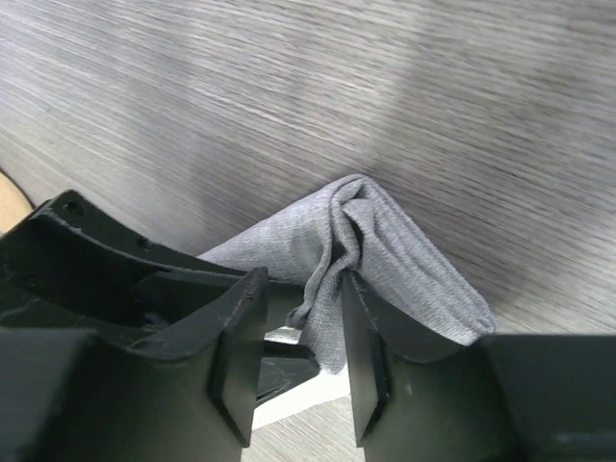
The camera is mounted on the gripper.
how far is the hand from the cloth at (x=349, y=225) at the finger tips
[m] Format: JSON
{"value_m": 0.03}

